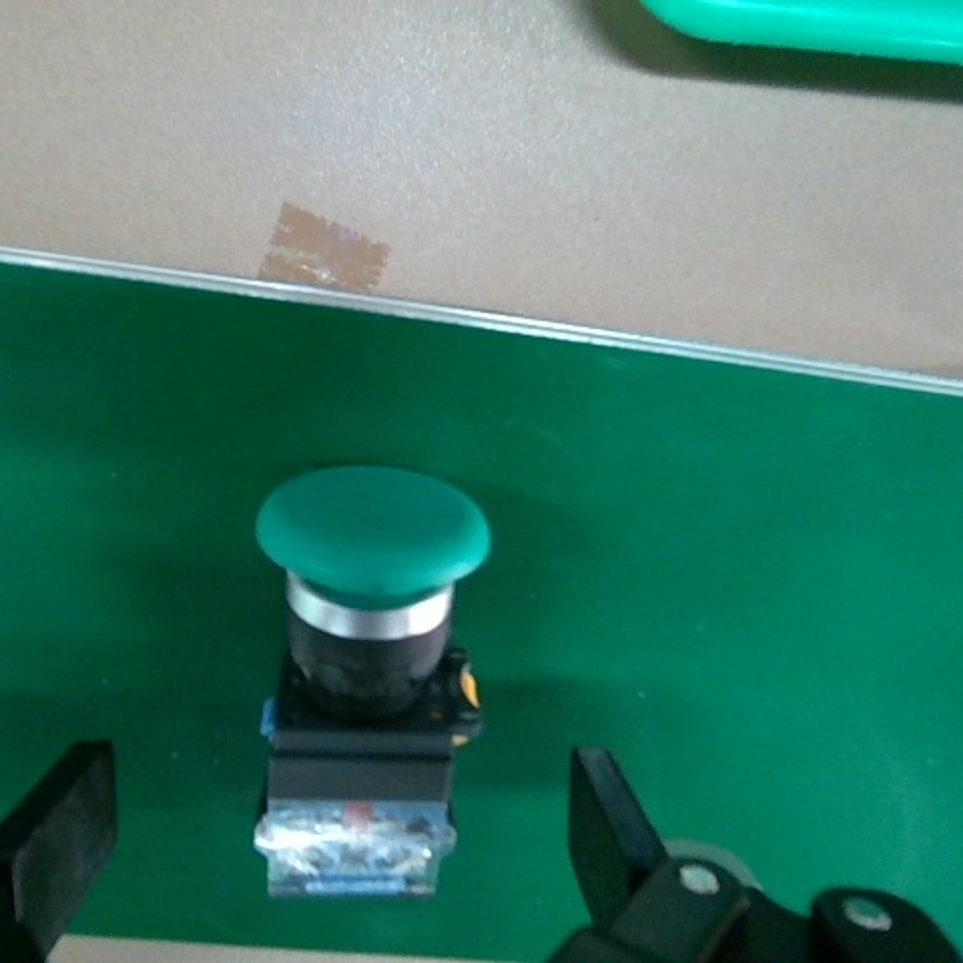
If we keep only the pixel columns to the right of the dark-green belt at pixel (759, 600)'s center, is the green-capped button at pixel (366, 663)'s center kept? no
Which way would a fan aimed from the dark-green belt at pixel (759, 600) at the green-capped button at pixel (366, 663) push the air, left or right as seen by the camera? left
